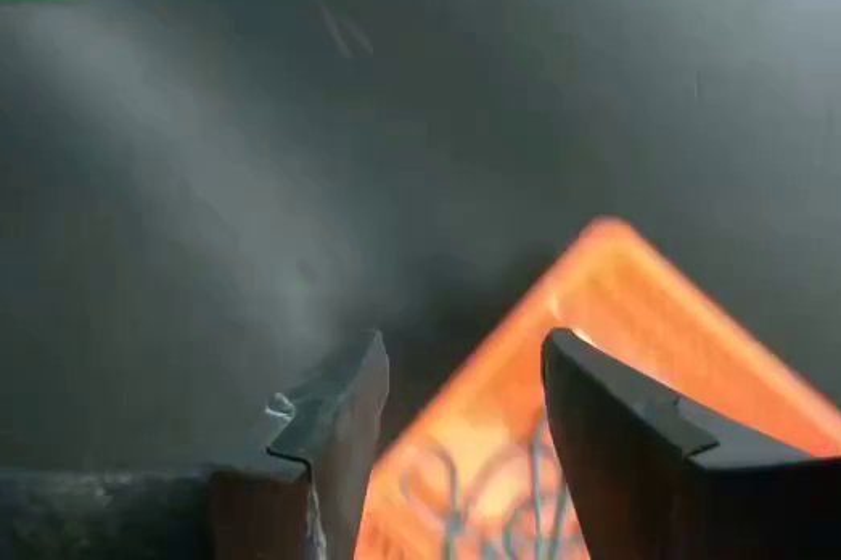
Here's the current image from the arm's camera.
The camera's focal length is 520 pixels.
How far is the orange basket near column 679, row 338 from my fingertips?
The gap between the jaw tips and the orange basket near column 679, row 338 is about 14.5 cm.
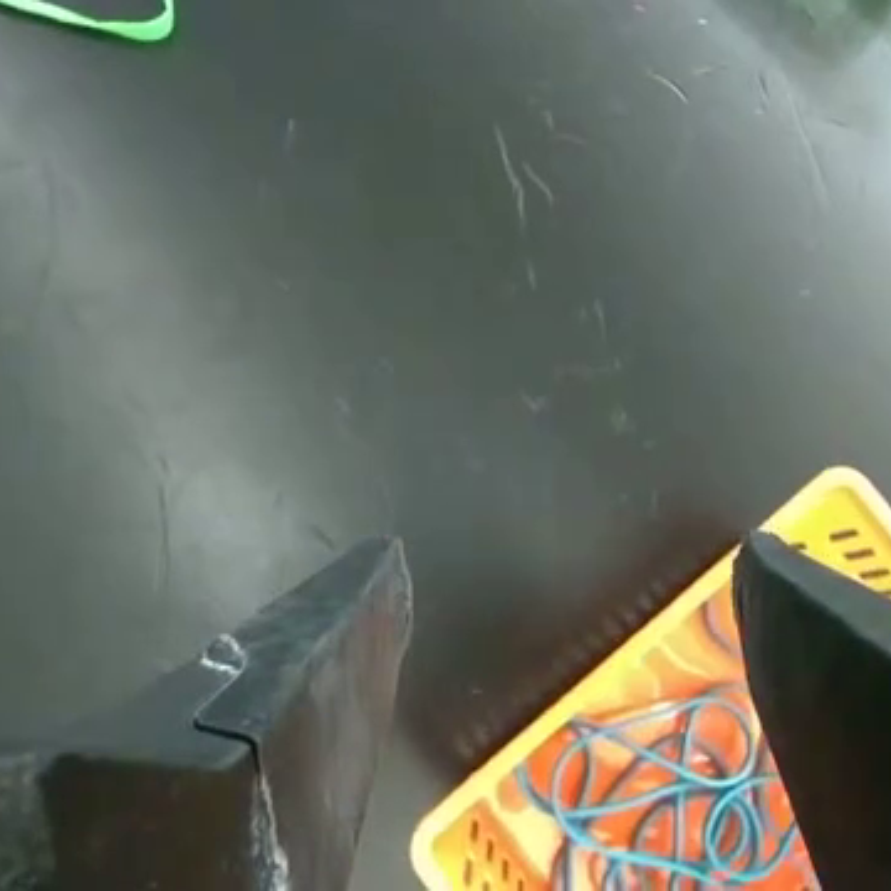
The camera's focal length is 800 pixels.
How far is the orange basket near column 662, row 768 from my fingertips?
The gap between the jaw tips and the orange basket near column 662, row 768 is about 17.1 cm.
